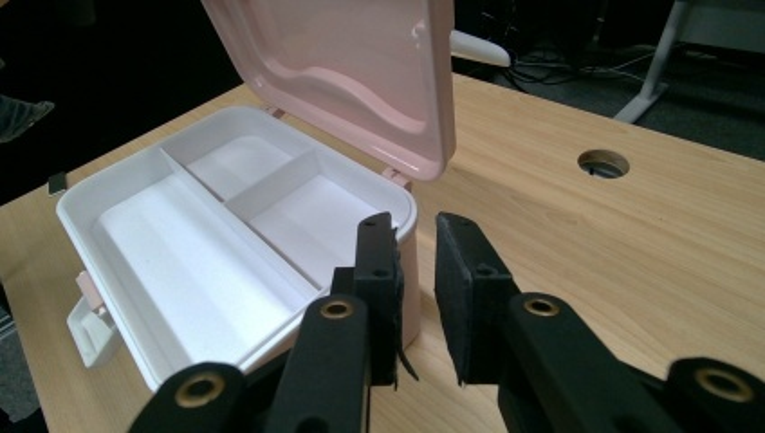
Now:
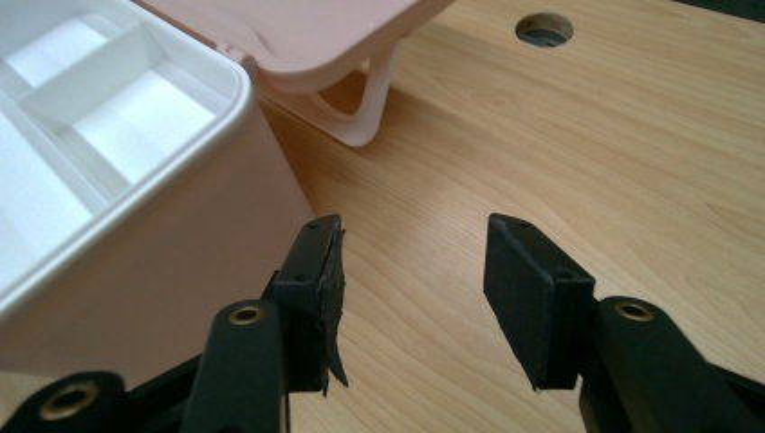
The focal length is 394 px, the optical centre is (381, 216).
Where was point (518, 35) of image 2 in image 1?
[580, 166]
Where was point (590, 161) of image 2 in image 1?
[662, 279]
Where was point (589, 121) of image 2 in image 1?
[655, 244]
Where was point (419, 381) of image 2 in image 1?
out of view
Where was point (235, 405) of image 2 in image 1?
on the gripper
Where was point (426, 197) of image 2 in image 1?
hidden
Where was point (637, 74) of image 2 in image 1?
[693, 206]
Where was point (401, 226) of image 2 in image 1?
hidden
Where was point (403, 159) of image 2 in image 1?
hidden
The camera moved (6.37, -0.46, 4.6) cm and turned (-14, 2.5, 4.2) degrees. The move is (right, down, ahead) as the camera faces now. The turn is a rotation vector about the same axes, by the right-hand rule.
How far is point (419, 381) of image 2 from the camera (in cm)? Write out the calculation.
Same point in image 1: out of view, so can't triangulate
Estimated depth: about 22.0 cm
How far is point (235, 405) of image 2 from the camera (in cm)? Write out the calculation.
Same point in image 1: it moves with the camera, so can't triangulate
Estimated depth: about 5.0 cm
